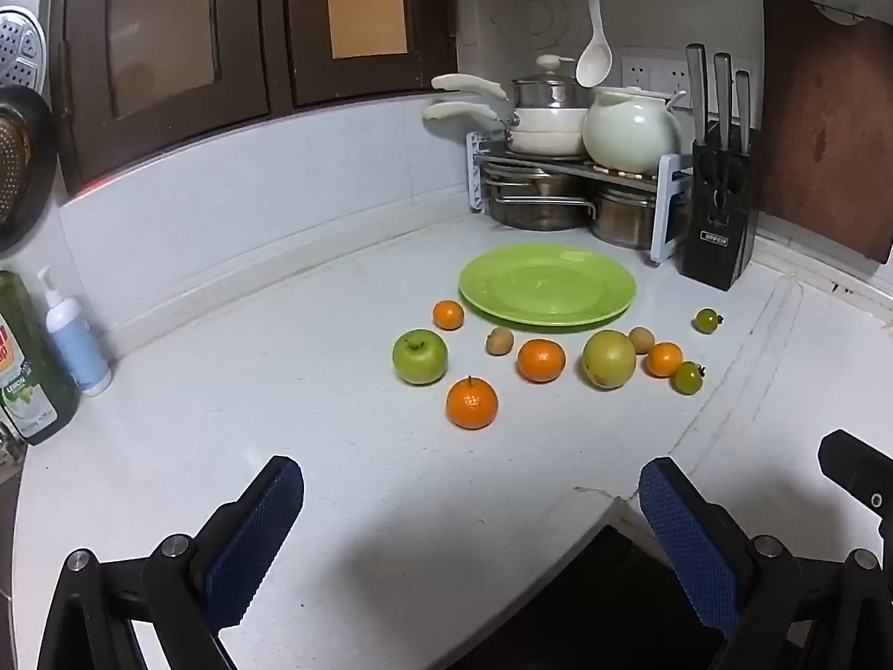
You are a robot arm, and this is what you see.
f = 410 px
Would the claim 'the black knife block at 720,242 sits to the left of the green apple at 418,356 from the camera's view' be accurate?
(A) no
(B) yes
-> (A)
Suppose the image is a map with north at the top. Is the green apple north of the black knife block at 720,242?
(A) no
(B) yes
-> (A)
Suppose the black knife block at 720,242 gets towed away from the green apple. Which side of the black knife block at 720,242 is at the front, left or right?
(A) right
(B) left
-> (A)
